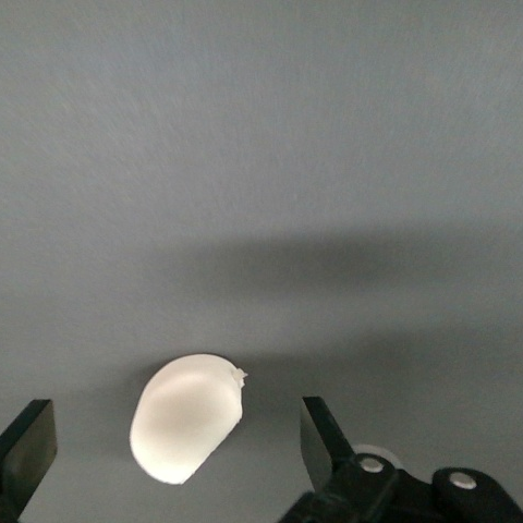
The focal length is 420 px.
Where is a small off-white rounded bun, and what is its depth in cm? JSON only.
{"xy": [189, 408], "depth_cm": 20.6}
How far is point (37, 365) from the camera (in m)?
0.237
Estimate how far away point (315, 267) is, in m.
0.218
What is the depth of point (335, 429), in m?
0.124
